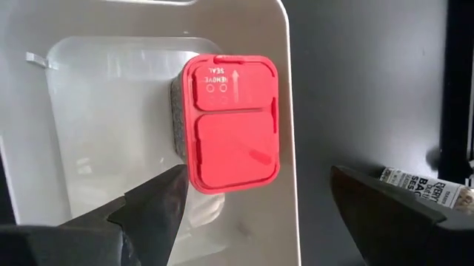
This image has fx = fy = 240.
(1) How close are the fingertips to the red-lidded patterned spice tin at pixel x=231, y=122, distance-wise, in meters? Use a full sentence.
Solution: Distance from the claw tips to the red-lidded patterned spice tin is estimated at 0.030 m.
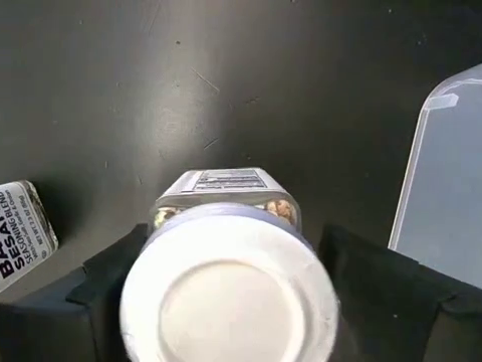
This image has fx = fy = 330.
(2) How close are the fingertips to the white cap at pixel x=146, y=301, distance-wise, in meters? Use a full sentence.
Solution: Distance from the claw tips to the white cap at pixel x=146, y=301 is estimated at 0.048 m.
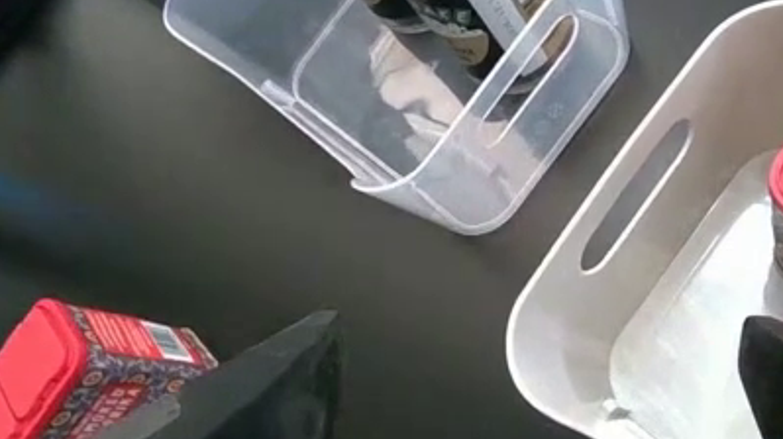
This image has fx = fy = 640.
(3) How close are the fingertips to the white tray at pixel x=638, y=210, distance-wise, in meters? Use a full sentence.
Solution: Distance from the claw tips to the white tray at pixel x=638, y=210 is estimated at 0.110 m.
